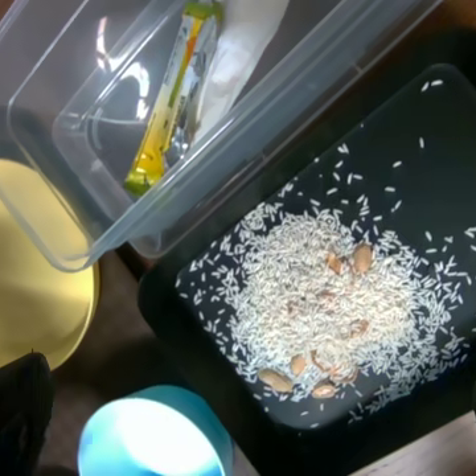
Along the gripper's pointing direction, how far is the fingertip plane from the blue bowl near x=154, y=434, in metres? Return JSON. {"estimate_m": 0.181}
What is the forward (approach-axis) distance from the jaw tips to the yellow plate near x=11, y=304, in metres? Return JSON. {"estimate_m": 0.246}
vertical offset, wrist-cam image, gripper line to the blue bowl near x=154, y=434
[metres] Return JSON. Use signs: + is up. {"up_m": -0.224}
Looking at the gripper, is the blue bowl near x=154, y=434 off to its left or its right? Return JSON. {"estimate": "left"}
